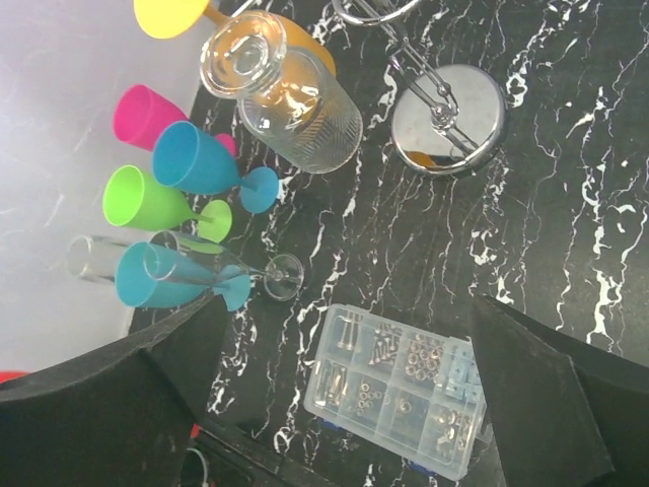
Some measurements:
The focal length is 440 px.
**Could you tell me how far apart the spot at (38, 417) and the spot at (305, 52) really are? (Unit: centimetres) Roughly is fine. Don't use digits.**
twenty-seven centimetres

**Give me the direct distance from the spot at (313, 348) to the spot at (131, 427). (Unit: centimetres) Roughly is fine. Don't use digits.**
fifty-two centimetres

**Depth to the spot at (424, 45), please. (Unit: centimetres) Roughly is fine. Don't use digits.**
fifty-nine centimetres

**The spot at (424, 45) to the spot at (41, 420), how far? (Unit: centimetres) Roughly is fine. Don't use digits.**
sixty-two centimetres

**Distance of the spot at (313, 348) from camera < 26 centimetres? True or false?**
false

